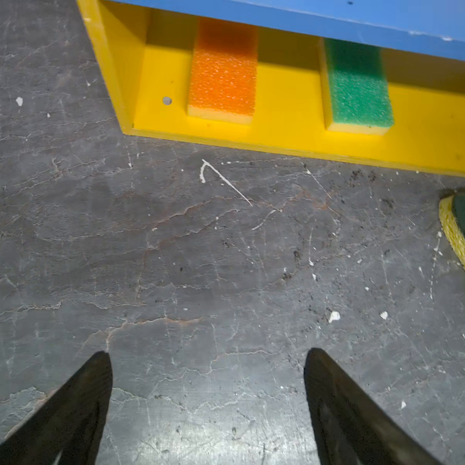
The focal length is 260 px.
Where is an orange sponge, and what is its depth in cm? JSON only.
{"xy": [226, 44], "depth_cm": 28.0}
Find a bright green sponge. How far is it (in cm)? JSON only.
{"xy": [358, 110], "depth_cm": 27.8}
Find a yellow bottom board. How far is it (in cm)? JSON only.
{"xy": [464, 130], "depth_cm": 31.4}
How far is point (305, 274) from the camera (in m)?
0.258
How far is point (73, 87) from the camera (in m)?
0.285
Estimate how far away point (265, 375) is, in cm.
23.0
